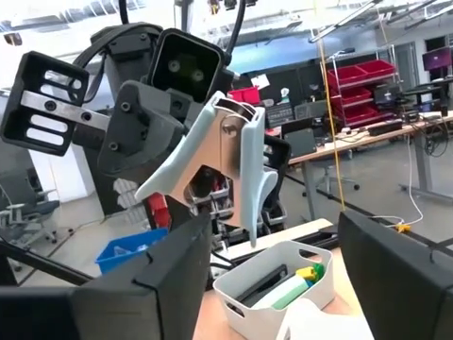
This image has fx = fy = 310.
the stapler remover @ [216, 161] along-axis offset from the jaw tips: 13 millimeters.
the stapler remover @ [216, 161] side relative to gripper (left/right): Left.
